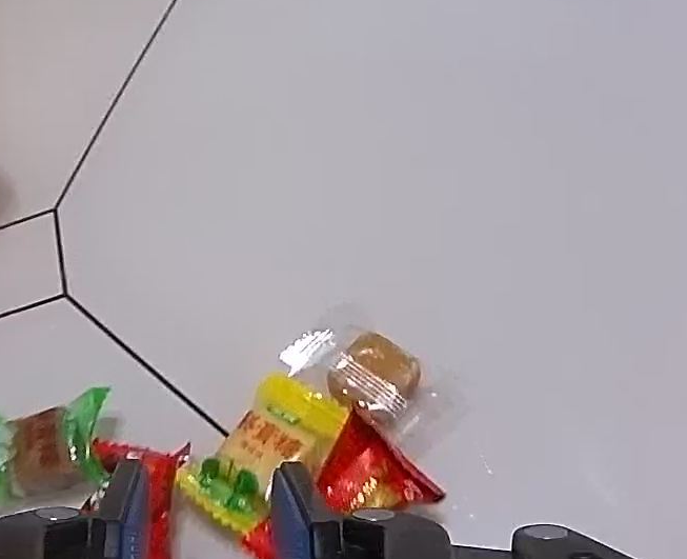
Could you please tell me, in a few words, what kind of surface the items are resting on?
A smooth, pale surface with black lines
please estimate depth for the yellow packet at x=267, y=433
The yellow packet at x=267, y=433 has a depth from the camera of 21 cm.
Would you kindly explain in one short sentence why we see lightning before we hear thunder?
Light travels much faster than sound, so the flash reaches us first.
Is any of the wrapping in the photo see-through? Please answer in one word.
Yes
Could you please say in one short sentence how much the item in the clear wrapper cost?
I can't tell its price from the photo.
